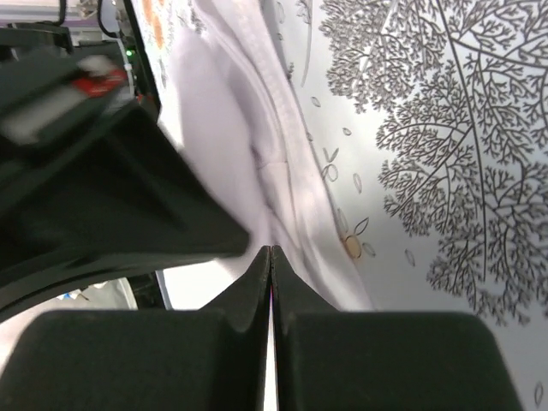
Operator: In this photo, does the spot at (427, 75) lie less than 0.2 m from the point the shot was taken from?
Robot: Yes
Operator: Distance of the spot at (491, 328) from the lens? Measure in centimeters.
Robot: 9.3 cm
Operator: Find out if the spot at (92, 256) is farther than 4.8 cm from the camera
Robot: Yes
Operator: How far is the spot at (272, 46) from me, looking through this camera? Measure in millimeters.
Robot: 149 mm
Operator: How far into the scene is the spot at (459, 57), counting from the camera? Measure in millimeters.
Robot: 83 mm
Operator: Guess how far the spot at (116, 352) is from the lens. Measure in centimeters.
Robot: 3.1 cm
